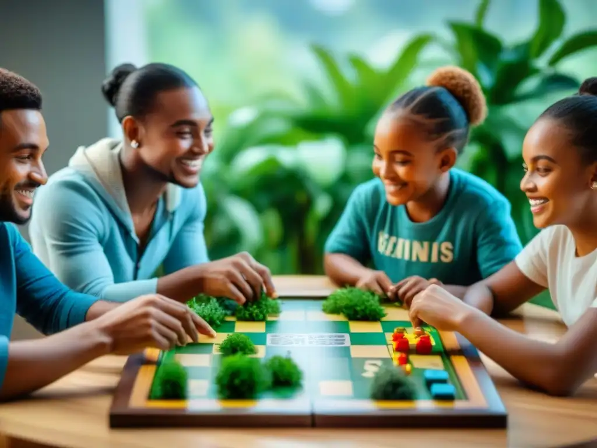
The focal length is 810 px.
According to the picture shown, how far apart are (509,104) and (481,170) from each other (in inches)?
10.8

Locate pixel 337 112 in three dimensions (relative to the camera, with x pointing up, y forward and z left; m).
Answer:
(0.45, 3.28, -0.16)

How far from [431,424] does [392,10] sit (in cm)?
277

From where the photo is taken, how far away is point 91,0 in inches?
113

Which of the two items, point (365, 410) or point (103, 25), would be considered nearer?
point (365, 410)

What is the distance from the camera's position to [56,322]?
170cm

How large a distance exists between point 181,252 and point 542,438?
1.23 m

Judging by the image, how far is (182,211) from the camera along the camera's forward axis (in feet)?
7.28

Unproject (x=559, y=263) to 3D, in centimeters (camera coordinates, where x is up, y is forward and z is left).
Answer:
(-9, 178, -57)

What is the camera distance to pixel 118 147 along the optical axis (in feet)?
6.92

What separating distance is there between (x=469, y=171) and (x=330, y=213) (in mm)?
568

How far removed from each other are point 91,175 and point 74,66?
1037mm

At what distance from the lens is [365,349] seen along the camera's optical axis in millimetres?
1586

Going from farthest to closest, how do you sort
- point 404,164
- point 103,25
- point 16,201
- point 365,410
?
point 103,25 > point 404,164 > point 16,201 > point 365,410

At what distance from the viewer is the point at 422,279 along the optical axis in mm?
1904

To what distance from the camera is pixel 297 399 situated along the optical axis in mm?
1341

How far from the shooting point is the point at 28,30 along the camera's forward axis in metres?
2.87

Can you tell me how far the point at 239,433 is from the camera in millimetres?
1267

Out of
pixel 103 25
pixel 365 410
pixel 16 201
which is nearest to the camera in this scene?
pixel 365 410

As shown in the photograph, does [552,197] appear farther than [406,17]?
No

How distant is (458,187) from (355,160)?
1.12 meters

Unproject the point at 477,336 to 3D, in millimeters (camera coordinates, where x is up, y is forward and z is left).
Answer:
(-207, 1495, -330)

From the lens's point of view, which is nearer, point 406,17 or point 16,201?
point 16,201
